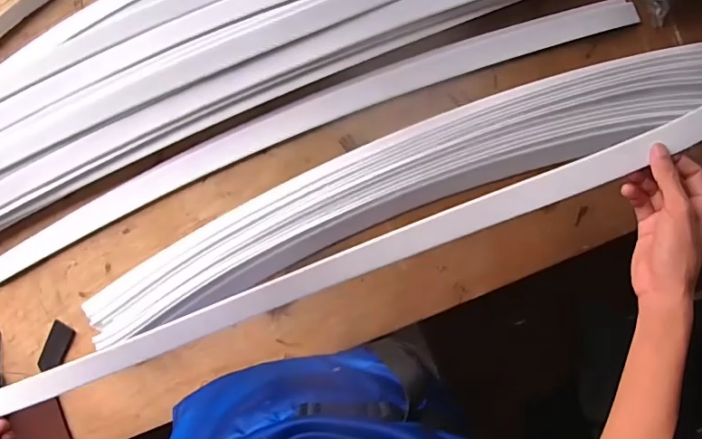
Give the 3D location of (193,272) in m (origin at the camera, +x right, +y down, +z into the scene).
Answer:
(-0.155, 0.049, 0.531)

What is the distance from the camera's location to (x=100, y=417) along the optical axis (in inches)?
21.69

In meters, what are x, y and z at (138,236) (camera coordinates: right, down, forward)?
(-0.217, 0.012, 0.546)

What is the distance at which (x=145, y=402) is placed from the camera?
1.828 ft

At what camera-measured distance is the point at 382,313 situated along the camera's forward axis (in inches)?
22.23

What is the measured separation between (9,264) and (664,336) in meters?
0.636

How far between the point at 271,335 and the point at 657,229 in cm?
38.4

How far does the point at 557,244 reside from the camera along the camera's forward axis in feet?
1.876

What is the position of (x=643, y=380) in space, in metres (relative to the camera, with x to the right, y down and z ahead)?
(0.222, 0.113, 0.365)

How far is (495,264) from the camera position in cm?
56.5

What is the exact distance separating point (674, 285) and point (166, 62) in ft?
1.575

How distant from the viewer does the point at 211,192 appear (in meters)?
0.546

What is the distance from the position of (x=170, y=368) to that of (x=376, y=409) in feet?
0.873

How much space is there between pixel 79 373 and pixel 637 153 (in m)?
0.519

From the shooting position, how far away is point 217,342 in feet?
1.836

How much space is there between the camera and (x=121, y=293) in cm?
53.5

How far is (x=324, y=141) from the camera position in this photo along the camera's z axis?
0.550 meters
